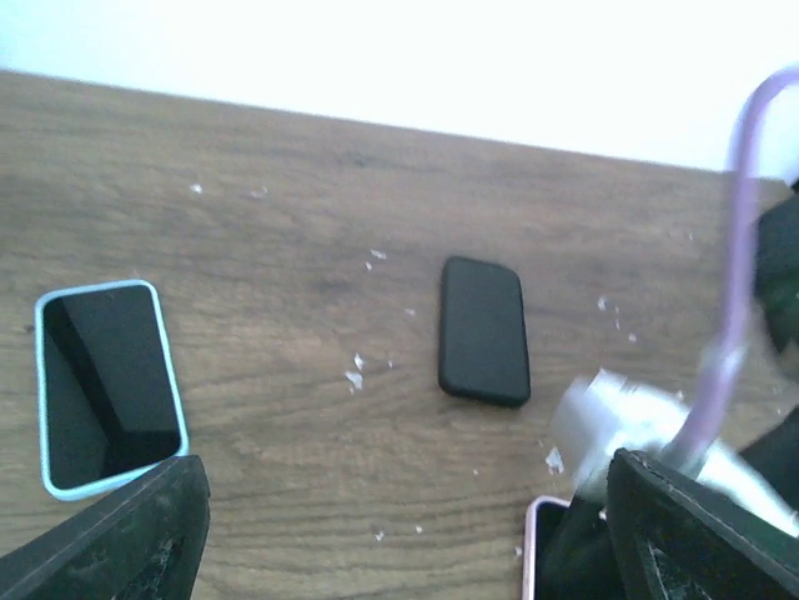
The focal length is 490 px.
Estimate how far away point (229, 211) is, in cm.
45.6
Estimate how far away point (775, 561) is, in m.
0.054
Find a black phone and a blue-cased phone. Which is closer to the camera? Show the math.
Black phone: pixel (483, 328), depth ≈ 42.4 cm
Blue-cased phone: pixel (106, 386), depth ≈ 31.3 cm
Depths: 31.3 < 42.4
Closer to the camera: blue-cased phone
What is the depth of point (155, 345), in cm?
33.9
